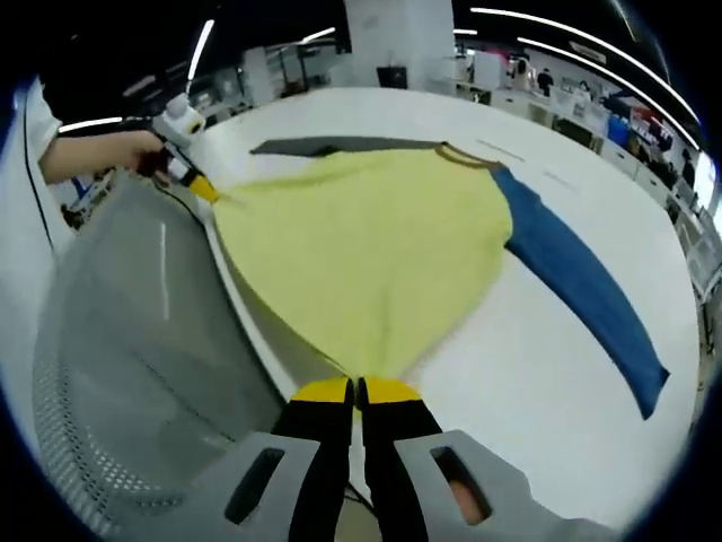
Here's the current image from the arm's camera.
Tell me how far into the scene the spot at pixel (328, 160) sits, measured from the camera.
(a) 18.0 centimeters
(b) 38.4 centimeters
(b)
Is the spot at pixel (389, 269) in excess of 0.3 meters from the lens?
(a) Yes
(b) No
(b)
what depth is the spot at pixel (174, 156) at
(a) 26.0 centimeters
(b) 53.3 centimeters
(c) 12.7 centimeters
(a)
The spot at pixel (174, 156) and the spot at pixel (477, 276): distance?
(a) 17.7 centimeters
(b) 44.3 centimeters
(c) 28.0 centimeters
(b)
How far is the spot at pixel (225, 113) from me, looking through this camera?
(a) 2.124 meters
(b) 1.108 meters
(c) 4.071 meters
(c)
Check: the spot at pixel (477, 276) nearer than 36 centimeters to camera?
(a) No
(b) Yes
(b)
